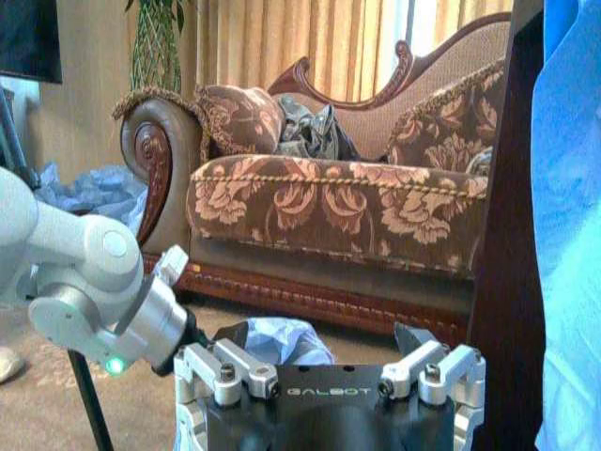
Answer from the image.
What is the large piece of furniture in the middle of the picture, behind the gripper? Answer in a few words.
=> A floral sofa
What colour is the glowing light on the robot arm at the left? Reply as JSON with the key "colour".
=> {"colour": "green"}
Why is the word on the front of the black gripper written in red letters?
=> The word on the gripper isn't in red; it is written in pale, whitish letters.
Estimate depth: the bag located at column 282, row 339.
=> 0.523 metres
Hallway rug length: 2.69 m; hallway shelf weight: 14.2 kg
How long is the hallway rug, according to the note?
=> The hallway rug is 2.69 m long.
